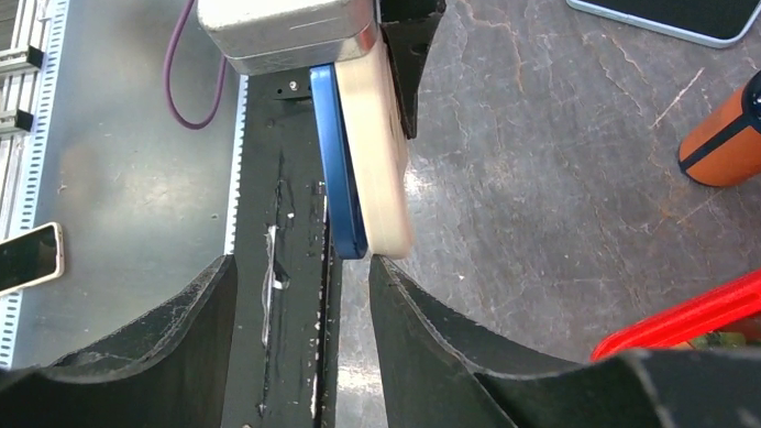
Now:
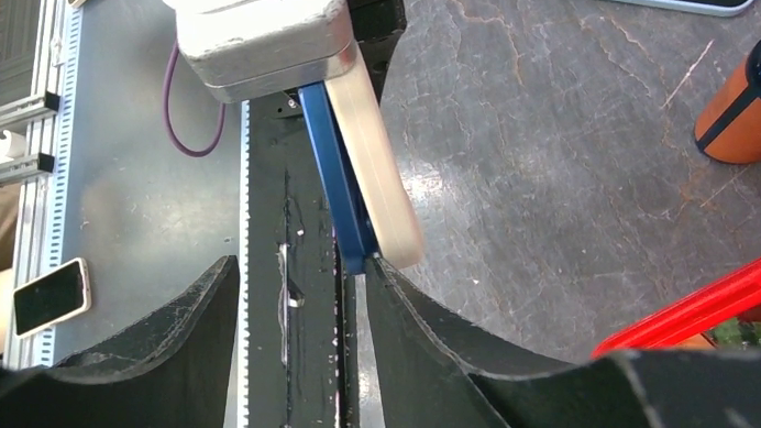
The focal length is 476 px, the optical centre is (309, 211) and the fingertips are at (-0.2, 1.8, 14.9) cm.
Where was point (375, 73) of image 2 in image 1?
[413, 55]
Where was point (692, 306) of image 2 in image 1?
[689, 312]
